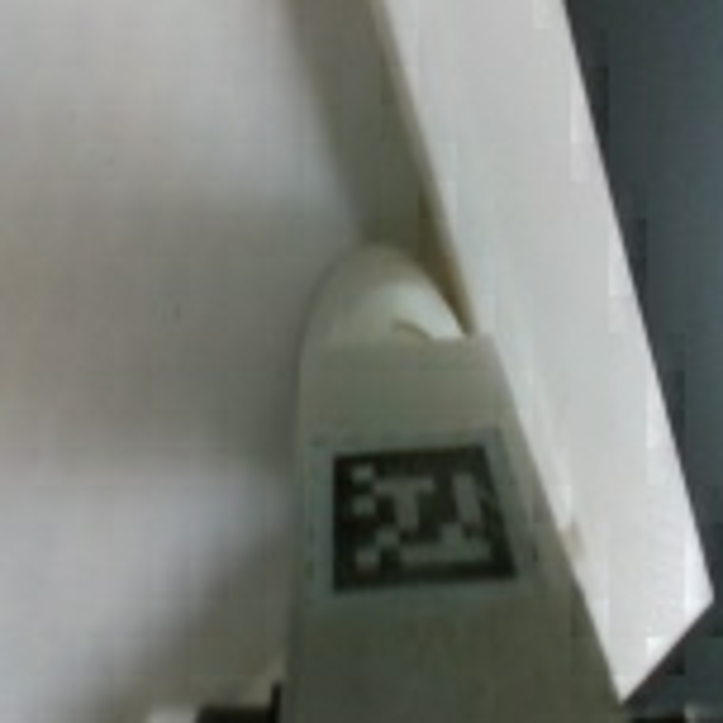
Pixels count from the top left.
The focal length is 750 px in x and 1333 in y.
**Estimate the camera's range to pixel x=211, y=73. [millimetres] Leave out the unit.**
146

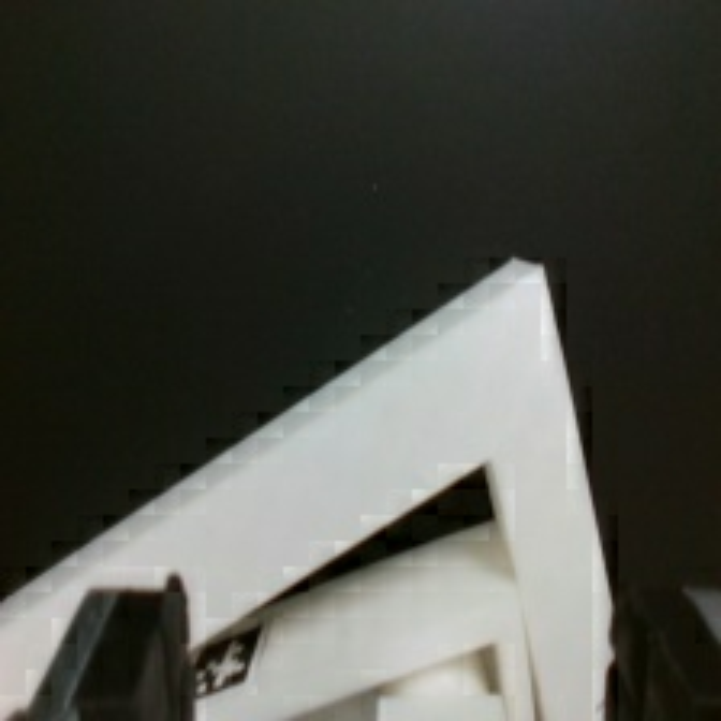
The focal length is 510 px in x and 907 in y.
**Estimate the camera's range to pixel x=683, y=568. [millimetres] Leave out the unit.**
148

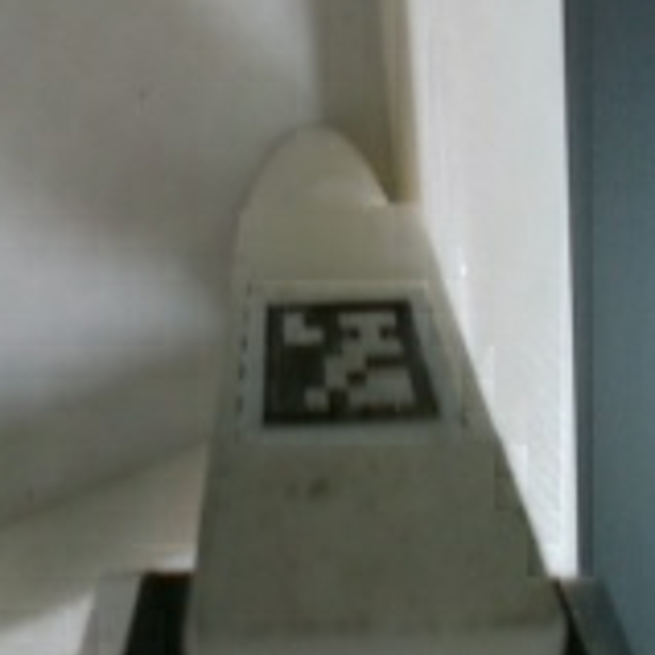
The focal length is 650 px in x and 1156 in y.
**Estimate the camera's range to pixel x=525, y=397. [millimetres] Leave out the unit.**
128

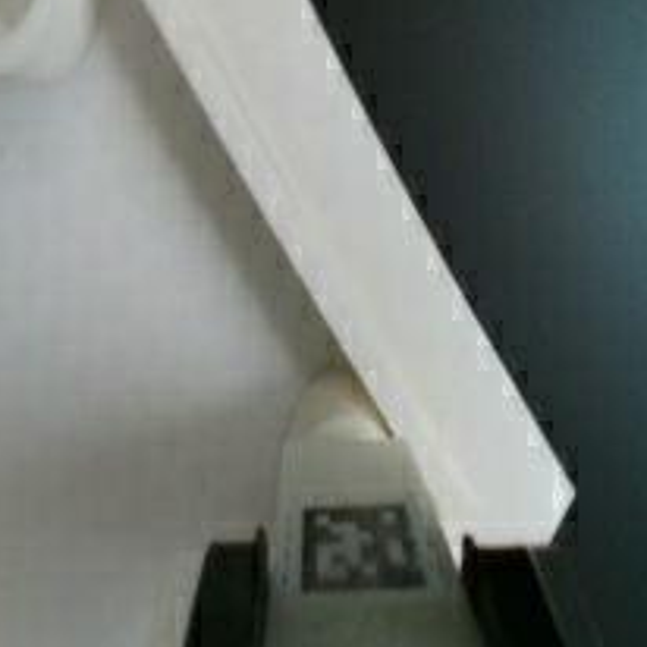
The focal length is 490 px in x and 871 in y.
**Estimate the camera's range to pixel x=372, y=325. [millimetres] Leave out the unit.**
124

